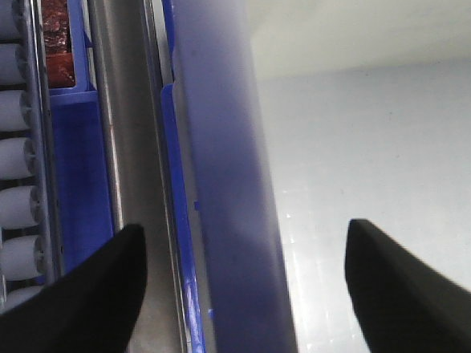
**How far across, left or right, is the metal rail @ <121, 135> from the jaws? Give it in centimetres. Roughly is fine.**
Close to 8cm left.

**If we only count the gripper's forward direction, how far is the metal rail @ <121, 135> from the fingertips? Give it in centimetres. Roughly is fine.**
Around 16cm to go.

